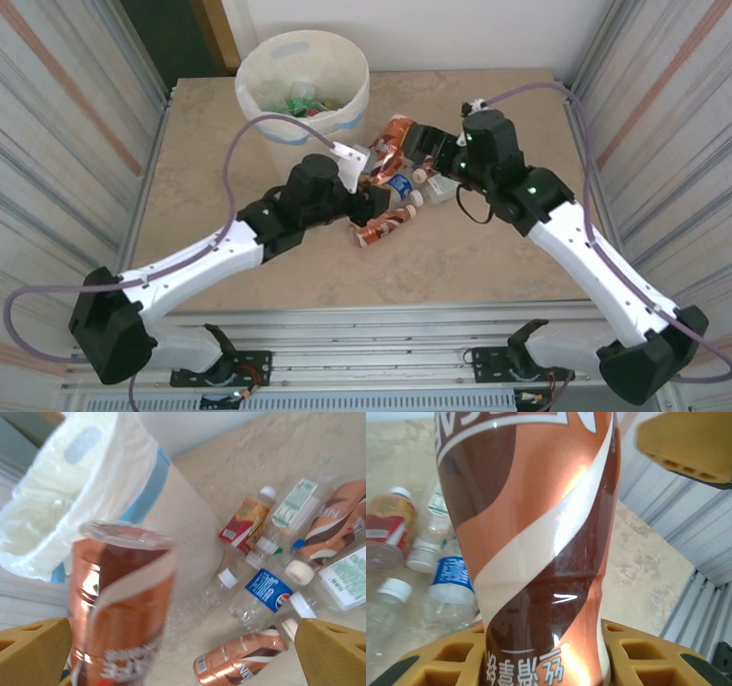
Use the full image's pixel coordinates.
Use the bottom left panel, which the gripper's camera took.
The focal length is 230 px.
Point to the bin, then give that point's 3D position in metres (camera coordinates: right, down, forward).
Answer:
[189,526], at (0.011, -0.032, 0.343)

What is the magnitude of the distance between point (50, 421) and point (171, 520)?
1.791 ft

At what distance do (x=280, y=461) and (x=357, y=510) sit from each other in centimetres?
21.1

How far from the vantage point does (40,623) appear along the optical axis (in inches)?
3.31

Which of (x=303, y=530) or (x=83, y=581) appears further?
(x=303, y=530)

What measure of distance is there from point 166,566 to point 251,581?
26.0 cm

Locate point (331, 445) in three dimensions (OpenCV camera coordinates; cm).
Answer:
(26.9, -18.3, 40.1)

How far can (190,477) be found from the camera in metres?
0.598

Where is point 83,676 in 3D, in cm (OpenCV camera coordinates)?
(-5.1, 6.7, 11.6)

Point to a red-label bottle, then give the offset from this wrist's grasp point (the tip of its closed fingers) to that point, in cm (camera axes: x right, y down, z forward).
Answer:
[243,523], offset (10.4, -7.5, 28.7)

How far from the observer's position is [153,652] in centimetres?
12.8

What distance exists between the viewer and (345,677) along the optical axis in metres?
0.066

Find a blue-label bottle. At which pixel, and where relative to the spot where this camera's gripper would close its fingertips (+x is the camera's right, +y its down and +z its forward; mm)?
(266, 586), offset (121, 22, 228)

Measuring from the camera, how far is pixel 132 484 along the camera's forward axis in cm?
23.9

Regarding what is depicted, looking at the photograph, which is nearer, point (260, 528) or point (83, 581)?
point (83, 581)

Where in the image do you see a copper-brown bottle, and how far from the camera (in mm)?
(120, 600), 104 mm

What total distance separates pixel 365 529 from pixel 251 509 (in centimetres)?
16.0

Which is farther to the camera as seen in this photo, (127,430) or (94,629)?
(127,430)

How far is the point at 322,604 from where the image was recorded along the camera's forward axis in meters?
0.290

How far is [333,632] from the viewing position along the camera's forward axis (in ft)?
0.257

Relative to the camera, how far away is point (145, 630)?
0.115 m
